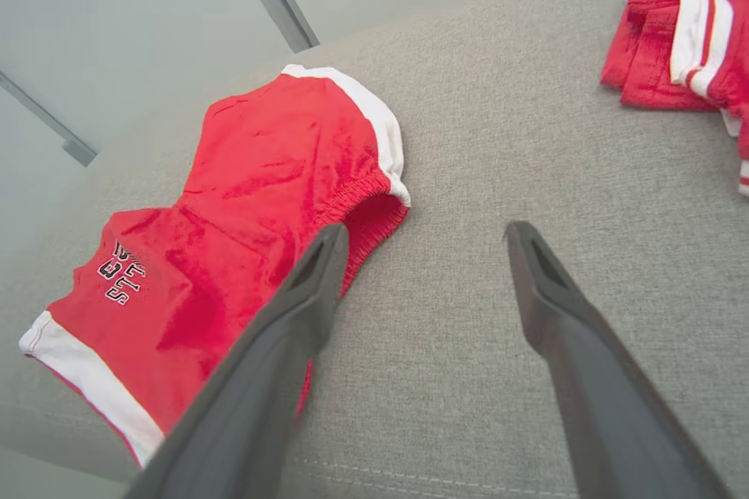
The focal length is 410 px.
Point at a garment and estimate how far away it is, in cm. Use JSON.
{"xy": [297, 157], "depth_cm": 30.4}
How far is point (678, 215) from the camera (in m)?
0.184
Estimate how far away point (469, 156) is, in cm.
25.2
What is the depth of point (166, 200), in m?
0.379
